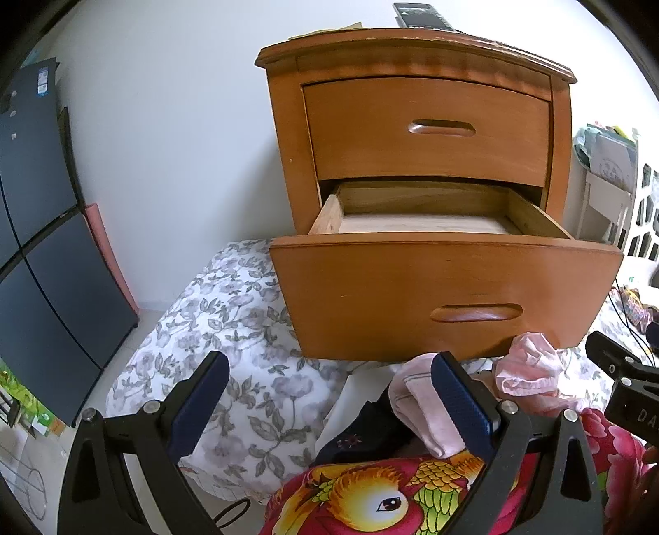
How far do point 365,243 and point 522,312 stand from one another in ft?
0.573

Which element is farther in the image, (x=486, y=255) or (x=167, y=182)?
(x=167, y=182)

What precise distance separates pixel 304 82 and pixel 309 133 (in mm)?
78

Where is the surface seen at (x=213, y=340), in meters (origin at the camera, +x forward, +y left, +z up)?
(0.490, 0.244, -0.123)

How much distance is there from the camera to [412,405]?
0.198 meters

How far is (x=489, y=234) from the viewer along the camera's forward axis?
0.564 feet

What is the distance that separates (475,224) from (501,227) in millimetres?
52

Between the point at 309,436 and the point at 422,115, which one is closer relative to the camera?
the point at 422,115

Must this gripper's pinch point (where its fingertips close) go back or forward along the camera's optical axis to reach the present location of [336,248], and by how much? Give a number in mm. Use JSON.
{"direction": "forward", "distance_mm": 63}

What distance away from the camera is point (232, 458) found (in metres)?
0.287

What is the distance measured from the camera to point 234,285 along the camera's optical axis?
64.5 cm

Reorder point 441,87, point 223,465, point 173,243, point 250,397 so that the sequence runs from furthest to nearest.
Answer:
point 173,243, point 250,397, point 223,465, point 441,87

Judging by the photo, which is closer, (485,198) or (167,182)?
(485,198)

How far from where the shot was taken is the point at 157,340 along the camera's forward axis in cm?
50.4

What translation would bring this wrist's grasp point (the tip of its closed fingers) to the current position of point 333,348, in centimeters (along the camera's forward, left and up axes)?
(13.6, -0.5, -3.6)

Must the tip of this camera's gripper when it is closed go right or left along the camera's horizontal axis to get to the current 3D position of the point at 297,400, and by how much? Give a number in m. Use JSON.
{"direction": "left", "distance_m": 0.048}

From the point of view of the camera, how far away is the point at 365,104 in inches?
10.76

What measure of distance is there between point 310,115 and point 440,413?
1.228 ft

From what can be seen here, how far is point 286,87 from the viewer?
26.7 centimetres

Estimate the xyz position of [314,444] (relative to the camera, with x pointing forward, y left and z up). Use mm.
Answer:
(300, 19, -225)

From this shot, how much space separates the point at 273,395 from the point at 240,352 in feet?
0.414

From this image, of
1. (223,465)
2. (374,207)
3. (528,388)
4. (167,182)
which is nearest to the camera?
(528,388)

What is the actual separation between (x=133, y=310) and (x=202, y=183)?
1011 millimetres

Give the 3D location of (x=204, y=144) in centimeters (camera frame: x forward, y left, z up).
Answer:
(69.8, 42.9, 47.9)

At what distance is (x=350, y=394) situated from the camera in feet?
1.041

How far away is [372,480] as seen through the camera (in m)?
0.113

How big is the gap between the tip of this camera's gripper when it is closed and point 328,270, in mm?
89
